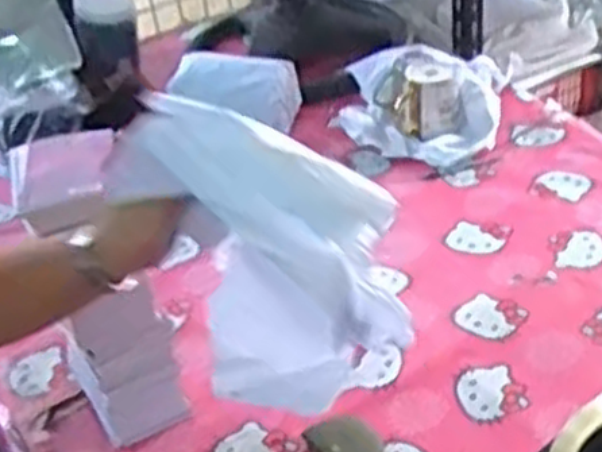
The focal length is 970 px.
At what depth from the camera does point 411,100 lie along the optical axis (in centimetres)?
157.2

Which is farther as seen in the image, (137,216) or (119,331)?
(119,331)

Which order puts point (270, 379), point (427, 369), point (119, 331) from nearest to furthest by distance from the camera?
1. point (270, 379)
2. point (119, 331)
3. point (427, 369)

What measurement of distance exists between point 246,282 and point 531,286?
47.4 cm

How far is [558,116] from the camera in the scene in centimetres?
163.1

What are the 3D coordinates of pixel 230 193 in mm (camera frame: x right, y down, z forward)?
(-52, -23, 734)

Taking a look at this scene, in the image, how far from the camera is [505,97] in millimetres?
1662

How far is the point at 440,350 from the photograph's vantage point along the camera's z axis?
112.8cm

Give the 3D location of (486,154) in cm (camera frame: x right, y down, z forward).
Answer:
(29.5, -11.3, 153.1)

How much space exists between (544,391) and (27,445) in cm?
57.8

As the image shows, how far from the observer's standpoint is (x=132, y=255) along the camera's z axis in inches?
31.44

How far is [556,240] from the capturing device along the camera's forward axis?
1.29m

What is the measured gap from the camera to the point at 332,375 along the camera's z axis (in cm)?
87.6

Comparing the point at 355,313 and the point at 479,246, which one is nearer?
the point at 355,313

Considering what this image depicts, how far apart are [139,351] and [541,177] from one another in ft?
2.34

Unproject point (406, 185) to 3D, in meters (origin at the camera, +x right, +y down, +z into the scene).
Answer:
(0.164, -0.062, 1.494)

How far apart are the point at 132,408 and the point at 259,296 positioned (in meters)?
0.25

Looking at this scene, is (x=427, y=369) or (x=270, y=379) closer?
(x=270, y=379)

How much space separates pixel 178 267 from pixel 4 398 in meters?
0.31

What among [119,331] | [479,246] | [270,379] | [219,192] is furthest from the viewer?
[479,246]

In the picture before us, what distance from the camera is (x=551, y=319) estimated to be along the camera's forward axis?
1.14 metres

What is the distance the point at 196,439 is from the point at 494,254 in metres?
0.48

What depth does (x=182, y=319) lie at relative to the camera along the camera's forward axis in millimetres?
1244
